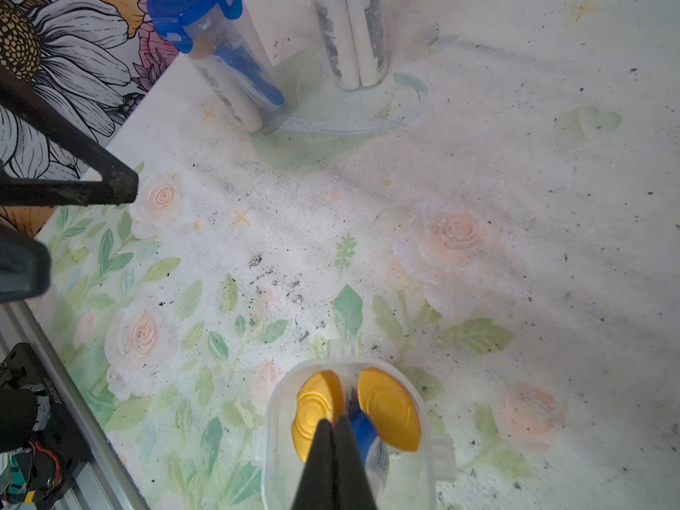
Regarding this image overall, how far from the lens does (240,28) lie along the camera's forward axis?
0.280 m

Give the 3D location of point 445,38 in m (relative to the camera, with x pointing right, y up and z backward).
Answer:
(0.124, 0.238, -0.353)

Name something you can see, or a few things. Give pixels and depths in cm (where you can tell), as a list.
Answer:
- clear round dish (372, 124)
- open clear cup (272, 410)
- blue toothbrush (364, 431): 13.3 cm
- lidded cup (217, 53): 28.2 cm

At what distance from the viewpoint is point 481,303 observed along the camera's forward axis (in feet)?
0.833

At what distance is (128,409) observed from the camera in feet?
1.003

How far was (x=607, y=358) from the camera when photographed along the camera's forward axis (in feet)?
0.726

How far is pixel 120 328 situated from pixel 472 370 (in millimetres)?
396

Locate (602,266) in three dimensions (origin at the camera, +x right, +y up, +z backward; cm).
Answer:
(21.4, -0.9, -24.1)

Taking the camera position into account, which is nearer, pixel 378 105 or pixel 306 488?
pixel 306 488

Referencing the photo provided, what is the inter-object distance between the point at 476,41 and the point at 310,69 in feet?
0.663

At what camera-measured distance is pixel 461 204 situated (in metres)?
0.286

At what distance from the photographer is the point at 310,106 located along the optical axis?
1.226ft

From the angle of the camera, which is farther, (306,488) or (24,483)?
(24,483)

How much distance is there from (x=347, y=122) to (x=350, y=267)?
171 millimetres

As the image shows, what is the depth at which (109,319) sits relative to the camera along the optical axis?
350 mm

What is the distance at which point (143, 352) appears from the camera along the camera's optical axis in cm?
32.3

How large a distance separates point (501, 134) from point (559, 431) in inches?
9.86

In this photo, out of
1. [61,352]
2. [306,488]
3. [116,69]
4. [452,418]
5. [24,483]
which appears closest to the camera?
[306,488]
